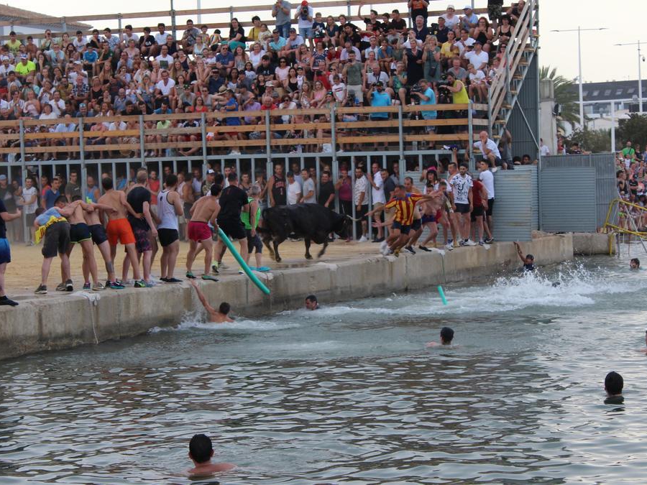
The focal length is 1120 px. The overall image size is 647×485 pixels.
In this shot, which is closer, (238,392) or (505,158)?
(238,392)

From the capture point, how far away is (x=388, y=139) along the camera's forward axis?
79.6ft

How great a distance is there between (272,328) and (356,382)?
4.15 meters

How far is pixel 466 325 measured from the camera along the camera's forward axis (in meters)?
15.9

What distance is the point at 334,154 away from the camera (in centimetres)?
2483

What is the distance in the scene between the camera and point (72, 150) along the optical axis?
27.2m

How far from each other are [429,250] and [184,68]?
365 inches

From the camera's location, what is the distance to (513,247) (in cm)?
2368

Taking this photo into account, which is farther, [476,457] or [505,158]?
[505,158]

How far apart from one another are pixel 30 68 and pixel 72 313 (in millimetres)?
16595

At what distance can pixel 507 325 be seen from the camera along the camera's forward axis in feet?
52.1

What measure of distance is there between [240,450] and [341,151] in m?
16.1

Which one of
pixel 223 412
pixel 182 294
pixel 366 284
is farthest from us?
pixel 366 284

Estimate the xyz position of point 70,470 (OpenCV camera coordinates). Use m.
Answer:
(-1.96, 1.77, 8.67)

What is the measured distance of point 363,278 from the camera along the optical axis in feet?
64.4

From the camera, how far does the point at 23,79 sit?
2929cm

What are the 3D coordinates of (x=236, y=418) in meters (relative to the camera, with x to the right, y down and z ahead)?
(-0.81, 1.63, 10.38)

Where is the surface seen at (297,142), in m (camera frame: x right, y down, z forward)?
(-0.57, -2.23, 25.07)

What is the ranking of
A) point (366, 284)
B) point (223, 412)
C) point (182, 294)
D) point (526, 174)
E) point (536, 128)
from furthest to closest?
point (536, 128)
point (526, 174)
point (366, 284)
point (182, 294)
point (223, 412)

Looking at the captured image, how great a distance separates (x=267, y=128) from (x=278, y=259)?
5757mm

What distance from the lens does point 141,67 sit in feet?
91.3

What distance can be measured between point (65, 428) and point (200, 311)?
20.4ft

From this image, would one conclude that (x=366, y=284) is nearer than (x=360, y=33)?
Yes
